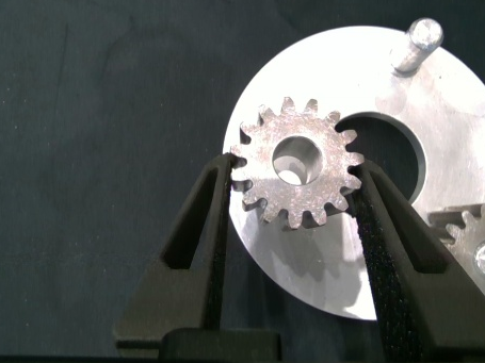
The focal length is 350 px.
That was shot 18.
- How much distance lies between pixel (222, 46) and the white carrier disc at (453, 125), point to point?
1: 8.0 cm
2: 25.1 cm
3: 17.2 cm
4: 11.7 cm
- 4
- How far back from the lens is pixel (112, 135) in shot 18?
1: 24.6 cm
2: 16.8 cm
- 2
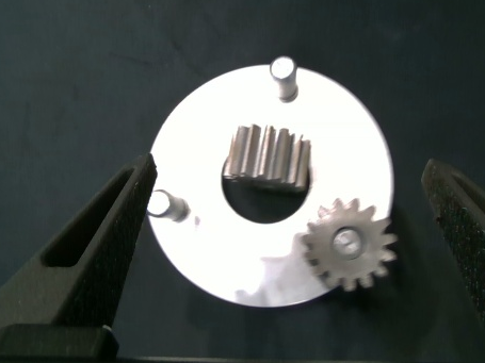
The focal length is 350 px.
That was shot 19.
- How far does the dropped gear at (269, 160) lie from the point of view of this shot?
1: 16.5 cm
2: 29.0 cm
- 1
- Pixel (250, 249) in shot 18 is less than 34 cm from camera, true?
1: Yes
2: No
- 1
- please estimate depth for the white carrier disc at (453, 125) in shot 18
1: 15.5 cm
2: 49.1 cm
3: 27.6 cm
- 1
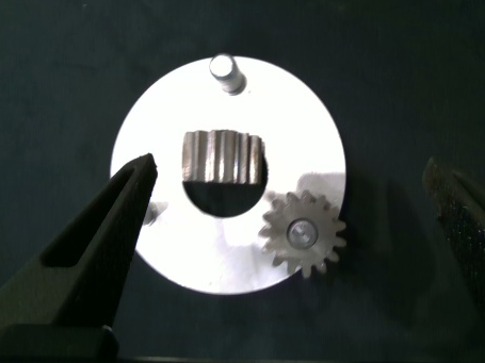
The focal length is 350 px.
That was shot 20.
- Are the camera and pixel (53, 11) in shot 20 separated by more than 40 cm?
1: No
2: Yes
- 1
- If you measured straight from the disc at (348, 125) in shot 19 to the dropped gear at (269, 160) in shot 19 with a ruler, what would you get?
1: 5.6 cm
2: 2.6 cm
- 1
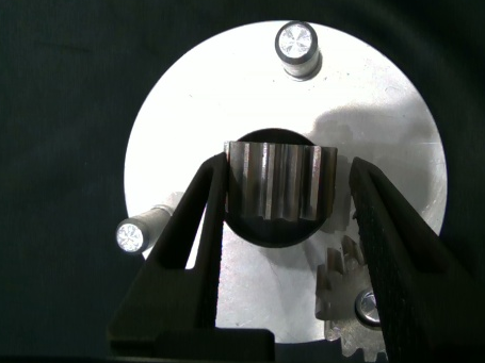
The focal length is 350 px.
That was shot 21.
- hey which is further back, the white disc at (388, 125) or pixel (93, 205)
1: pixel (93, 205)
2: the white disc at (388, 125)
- 1
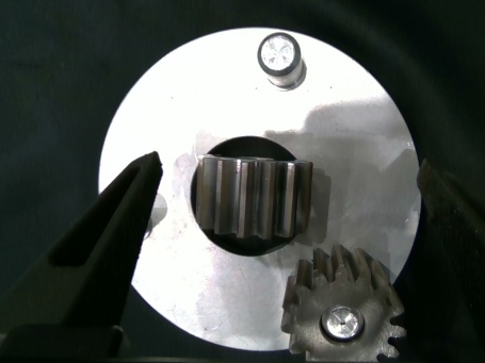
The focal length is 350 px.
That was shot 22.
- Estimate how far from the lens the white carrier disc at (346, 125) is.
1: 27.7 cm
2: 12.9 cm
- 2
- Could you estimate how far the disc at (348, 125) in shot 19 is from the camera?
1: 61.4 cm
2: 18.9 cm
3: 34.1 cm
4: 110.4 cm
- 2
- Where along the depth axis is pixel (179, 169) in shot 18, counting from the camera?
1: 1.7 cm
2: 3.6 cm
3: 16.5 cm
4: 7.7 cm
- 3
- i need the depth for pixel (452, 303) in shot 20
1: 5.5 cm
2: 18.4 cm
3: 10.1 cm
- 2
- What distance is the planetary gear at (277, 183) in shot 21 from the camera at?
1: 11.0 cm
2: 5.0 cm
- 1
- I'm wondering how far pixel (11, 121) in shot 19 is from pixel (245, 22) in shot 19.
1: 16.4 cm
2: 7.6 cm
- 1
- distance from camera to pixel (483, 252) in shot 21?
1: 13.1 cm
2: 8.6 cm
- 1
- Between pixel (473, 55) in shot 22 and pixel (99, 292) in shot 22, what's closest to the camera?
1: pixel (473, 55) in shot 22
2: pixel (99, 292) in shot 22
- 2
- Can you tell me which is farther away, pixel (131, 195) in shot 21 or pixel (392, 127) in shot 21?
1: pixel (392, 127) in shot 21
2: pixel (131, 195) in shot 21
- 2
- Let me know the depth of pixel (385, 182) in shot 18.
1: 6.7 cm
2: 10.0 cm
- 2
